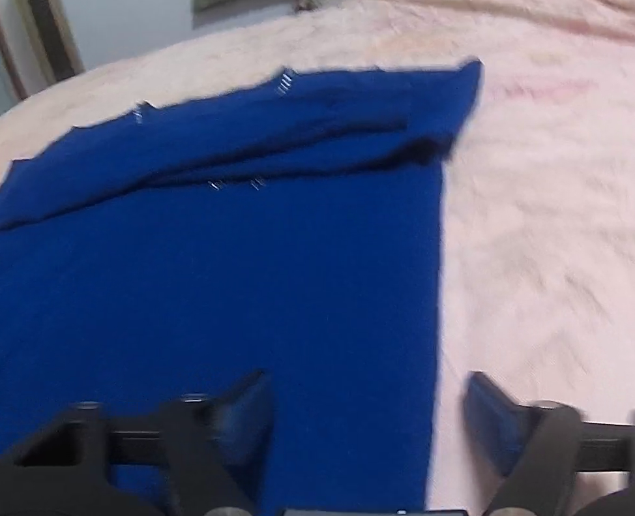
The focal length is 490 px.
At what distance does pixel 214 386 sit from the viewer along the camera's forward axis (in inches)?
7.11

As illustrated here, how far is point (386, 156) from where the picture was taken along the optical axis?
11.14 inches

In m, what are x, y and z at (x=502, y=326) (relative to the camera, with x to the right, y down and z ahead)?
(0.069, 0.026, 0.173)

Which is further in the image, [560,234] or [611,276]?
[560,234]

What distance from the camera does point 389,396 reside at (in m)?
0.16

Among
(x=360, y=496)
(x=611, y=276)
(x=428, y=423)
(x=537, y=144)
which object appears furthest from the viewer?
(x=537, y=144)

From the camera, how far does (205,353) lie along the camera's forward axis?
196mm

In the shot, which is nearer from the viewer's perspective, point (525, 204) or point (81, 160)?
point (525, 204)

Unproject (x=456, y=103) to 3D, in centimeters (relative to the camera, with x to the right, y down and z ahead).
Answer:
(9.4, -10.7, 31.4)

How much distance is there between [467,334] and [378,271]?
0.169 feet

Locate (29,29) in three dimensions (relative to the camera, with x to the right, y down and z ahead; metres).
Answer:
(-0.907, -0.696, 1.184)

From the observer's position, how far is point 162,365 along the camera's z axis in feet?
0.65

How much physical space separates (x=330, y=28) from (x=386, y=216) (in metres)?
0.48

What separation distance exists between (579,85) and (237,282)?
0.28m

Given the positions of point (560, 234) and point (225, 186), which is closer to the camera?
point (560, 234)

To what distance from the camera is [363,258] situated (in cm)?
22.0

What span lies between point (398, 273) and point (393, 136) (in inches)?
4.92

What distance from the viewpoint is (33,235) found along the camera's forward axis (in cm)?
33.0

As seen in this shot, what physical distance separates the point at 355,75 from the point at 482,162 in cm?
19.8

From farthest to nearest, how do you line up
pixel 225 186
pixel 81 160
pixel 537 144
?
pixel 81 160, pixel 225 186, pixel 537 144

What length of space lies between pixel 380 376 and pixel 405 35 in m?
0.45

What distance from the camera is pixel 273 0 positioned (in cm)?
145.4

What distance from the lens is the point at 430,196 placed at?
0.24 metres
